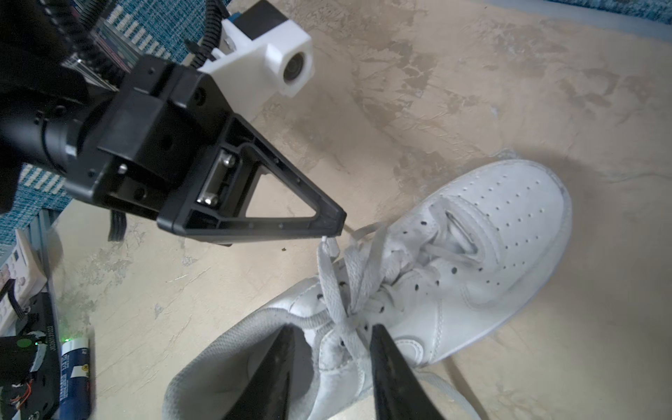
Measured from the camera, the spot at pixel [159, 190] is 0.12m away.
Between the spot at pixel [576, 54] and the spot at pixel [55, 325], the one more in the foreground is the spot at pixel [576, 54].
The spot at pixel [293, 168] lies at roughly 0.13m from the camera.
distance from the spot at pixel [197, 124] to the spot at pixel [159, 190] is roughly 0.04m
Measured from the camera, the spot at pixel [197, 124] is 0.11m away.
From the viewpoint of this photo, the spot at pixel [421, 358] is 0.15m away.
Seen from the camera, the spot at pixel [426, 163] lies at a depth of 0.24m.
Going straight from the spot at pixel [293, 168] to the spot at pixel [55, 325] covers 0.54m.
